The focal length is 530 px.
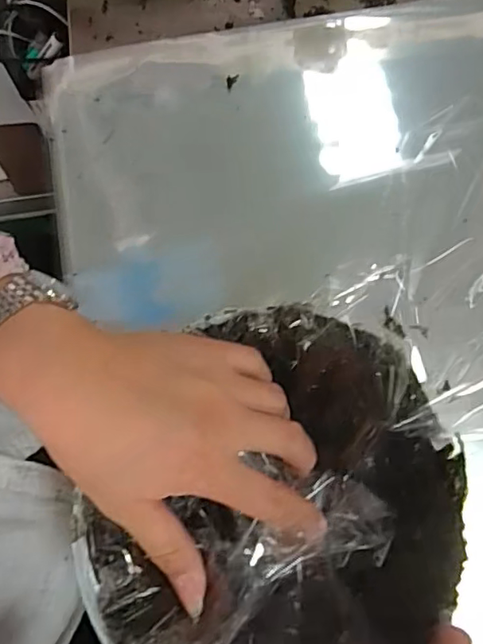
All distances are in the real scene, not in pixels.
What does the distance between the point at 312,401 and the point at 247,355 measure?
0.203ft

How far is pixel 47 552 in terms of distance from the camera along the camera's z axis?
408 mm

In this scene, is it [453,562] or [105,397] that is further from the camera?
[453,562]

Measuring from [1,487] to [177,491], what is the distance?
171 mm

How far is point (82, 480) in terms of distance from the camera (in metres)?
0.27

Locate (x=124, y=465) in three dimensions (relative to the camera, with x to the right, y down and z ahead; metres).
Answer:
(-0.053, 0.062, 0.260)

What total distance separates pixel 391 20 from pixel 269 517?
17.05 inches

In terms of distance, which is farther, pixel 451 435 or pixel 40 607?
pixel 40 607

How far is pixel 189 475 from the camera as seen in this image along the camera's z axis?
265mm

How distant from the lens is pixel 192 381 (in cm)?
28.0

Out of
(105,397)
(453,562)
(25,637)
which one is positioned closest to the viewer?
(105,397)

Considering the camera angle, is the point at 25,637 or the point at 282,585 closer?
the point at 282,585

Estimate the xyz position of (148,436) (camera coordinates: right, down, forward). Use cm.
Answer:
(-4.2, 4.9, 25.9)

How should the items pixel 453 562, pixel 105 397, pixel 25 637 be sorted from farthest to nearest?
pixel 25 637 > pixel 453 562 > pixel 105 397

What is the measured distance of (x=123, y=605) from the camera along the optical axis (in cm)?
29.4

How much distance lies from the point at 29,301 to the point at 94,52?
32.5 cm

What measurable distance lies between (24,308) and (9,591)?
0.23 metres

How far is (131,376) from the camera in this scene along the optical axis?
26.8cm

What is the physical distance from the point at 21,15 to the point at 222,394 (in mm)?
557

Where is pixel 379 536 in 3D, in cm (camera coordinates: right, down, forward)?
(7.4, 11.0, 30.5)

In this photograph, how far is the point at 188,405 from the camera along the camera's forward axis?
270mm

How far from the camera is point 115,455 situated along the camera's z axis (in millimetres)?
258

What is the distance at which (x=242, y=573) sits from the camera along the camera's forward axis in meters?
0.30
